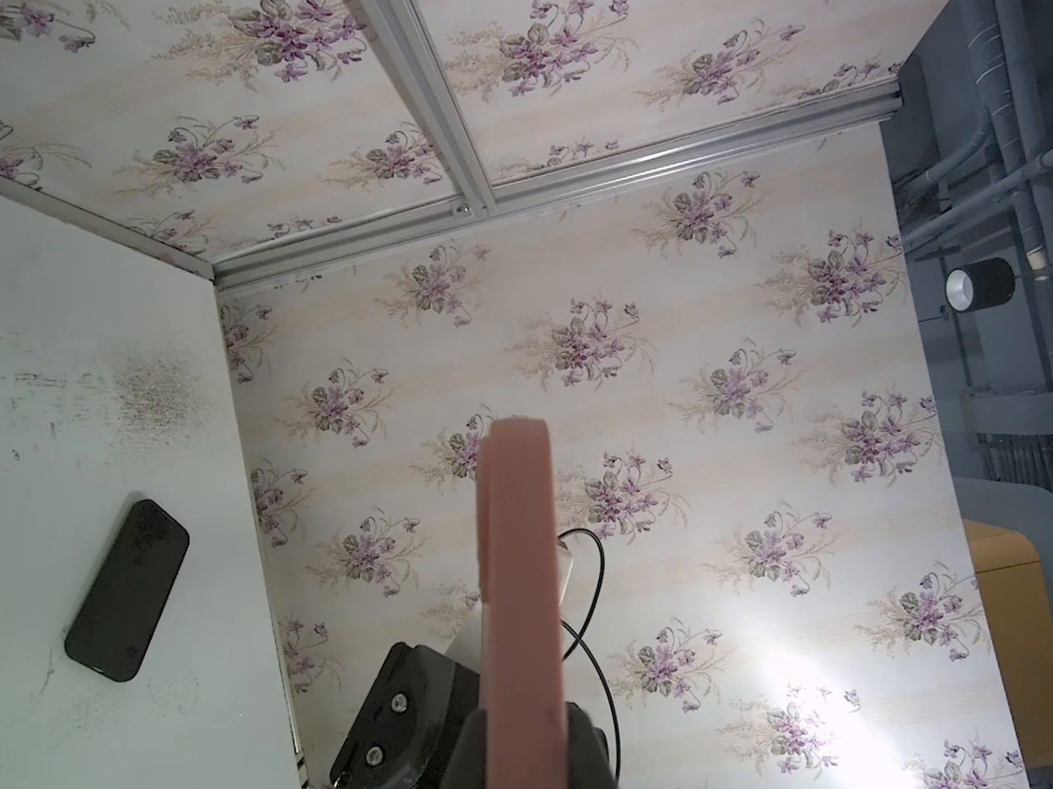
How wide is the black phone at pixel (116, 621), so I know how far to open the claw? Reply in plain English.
6.8 centimetres, roughly.
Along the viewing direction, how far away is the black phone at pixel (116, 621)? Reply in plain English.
Around 50.1 centimetres.
